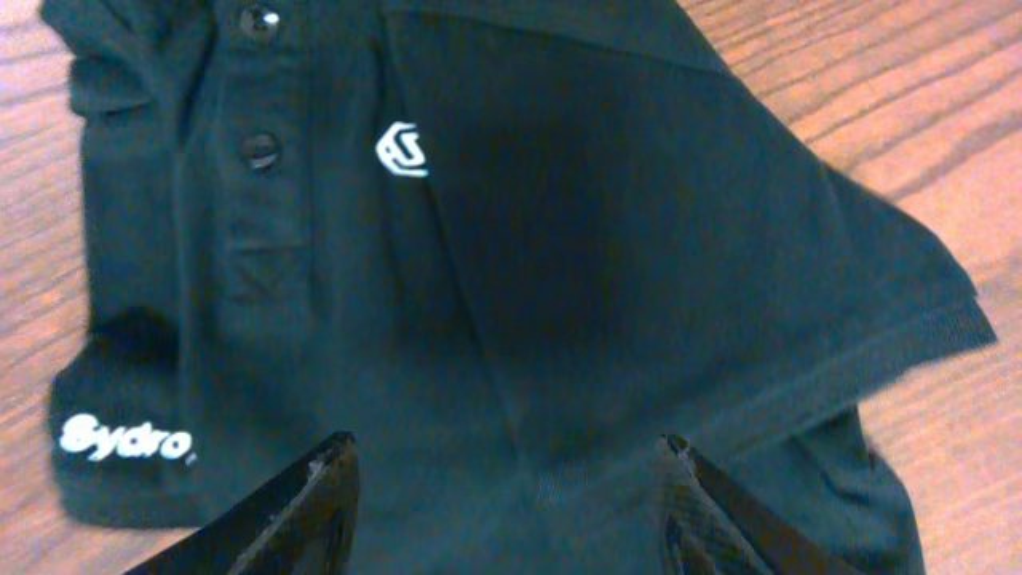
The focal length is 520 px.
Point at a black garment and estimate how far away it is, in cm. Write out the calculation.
Location: (580, 277)
Endpoints: (90, 287), (973, 287)
Size in pixels = 973 − 90 = 883 px
Actual size ≈ 29.4 cm
Depth = focal length × actual size ÷ size in pixels = 520 × 29.4 ÷ 883 = 17.3 cm
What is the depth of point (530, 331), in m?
0.17
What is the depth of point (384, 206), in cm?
17.5
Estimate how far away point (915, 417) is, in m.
0.17
